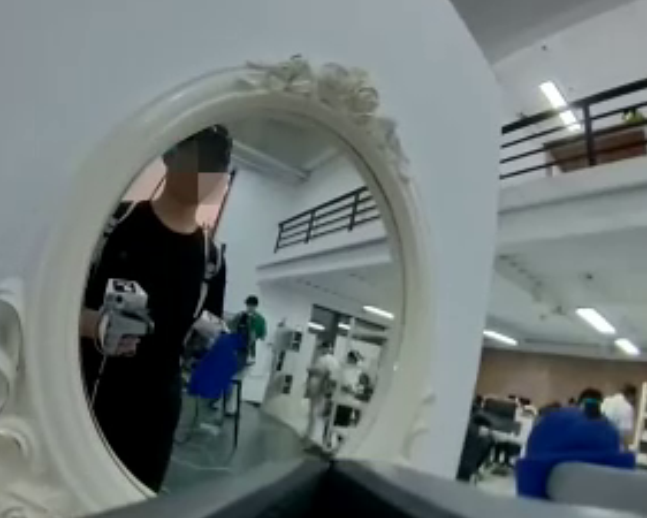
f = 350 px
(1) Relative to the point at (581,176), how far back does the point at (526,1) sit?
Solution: 77 centimetres
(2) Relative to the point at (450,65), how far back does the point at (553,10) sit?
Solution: 222 centimetres
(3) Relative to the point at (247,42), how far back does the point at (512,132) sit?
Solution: 281 centimetres
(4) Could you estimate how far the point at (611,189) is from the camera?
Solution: 208 centimetres
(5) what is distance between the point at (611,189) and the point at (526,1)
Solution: 253 centimetres
